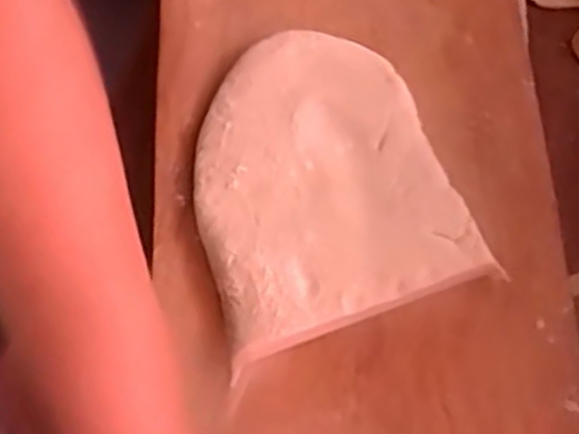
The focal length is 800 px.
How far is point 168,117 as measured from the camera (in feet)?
1.596

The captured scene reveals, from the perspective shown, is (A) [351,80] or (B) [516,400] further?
(A) [351,80]

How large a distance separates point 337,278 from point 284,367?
0.182ft

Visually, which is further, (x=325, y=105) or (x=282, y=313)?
(x=325, y=105)

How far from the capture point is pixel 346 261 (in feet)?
1.398

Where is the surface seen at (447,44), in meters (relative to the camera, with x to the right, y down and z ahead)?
(0.098, -0.108, 0.500)

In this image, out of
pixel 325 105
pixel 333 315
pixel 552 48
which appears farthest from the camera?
pixel 552 48

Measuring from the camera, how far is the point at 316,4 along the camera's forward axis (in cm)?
50.5

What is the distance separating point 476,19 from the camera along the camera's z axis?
507 millimetres

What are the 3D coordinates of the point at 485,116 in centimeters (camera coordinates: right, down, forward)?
(11.8, -6.0, 48.3)

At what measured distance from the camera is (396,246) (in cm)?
42.9

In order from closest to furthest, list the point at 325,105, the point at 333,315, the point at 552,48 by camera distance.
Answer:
the point at 333,315
the point at 325,105
the point at 552,48

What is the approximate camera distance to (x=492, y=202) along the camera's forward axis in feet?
1.523

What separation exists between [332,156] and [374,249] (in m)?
0.063

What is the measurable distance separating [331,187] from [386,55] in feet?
0.335

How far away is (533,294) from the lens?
44.4cm

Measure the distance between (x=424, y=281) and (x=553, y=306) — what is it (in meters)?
0.077

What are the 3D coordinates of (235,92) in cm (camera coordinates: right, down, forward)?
(-3.2, -7.3, 47.1)

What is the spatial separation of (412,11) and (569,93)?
13.9cm

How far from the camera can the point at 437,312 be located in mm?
441

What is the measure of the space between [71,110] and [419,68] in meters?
0.265

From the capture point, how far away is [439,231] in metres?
0.436

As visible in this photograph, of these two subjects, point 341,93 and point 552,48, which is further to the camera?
point 552,48
